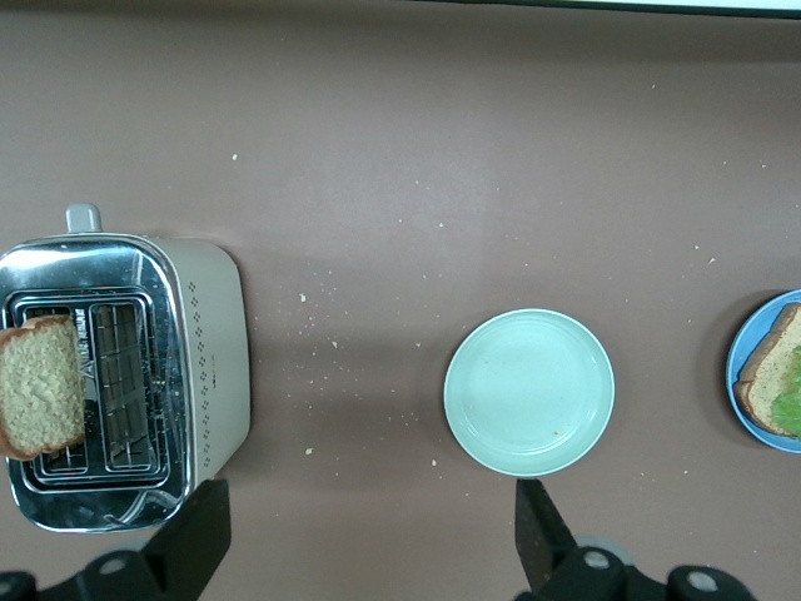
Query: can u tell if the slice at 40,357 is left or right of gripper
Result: Hmm, left.
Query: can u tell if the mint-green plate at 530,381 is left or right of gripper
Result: Hmm, right.
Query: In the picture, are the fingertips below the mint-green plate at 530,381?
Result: Yes.
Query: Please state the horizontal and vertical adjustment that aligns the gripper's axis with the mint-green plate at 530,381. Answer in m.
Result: The gripper should go 0.158 m right and 0.063 m down.
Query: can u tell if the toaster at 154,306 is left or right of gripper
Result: Hmm, left.
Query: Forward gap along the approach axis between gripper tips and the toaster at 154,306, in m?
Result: About 0.223 m, forward only.
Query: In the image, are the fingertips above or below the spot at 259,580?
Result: The fingertips appear above the spot at 259,580 in the image.
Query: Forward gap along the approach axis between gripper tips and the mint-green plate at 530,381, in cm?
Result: It's 40.7 cm.
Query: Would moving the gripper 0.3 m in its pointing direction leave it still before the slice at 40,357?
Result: No.
